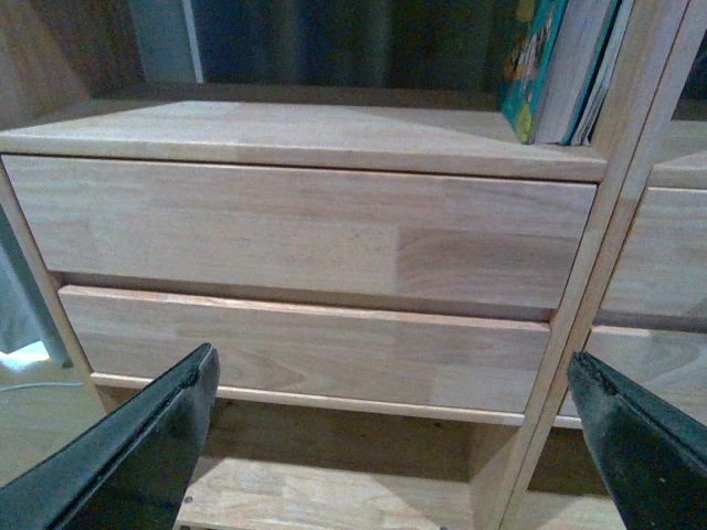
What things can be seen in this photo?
A pale wooden shelf unit with drawers, some upright books, a thin white cable, and two dark gripper fingers.

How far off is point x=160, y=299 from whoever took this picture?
49.1 cm

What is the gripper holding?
nothing

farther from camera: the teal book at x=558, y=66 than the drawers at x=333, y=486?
No

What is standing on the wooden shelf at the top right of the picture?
a few books

